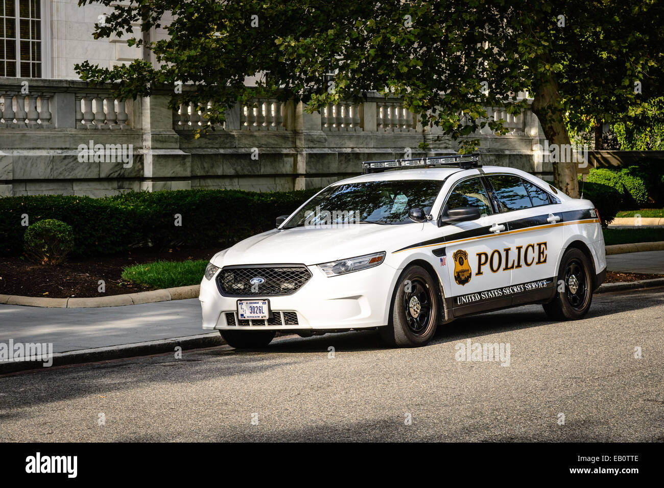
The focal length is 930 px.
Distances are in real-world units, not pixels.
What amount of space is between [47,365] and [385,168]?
4550 mm

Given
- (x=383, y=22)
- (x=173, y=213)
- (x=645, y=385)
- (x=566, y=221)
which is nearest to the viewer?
(x=645, y=385)

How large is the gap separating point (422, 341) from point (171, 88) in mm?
10830

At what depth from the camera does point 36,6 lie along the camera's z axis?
23047mm

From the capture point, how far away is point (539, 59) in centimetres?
1384

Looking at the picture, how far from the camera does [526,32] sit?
14633 mm

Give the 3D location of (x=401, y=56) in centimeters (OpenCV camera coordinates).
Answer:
(100, -271, 1341)

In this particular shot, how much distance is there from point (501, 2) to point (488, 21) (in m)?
2.44

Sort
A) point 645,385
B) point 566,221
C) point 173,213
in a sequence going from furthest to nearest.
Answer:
point 173,213 → point 566,221 → point 645,385

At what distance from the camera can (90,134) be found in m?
17.6

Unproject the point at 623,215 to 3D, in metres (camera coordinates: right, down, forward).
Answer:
(9.17, -0.90, 29.14)

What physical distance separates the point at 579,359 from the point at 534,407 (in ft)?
6.70

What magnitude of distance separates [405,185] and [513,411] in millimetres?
4211

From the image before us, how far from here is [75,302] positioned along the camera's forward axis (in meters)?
12.4

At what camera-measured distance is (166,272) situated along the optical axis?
550 inches

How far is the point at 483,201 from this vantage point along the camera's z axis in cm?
1037

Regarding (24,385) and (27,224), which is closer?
(24,385)

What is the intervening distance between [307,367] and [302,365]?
0.36 ft

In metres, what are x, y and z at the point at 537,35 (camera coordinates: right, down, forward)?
(3.03, -3.08, 13.70)

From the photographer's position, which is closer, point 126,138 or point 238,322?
point 238,322

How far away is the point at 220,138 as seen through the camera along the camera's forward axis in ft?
63.8

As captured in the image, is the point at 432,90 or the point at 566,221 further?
the point at 432,90

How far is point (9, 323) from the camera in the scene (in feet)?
35.6
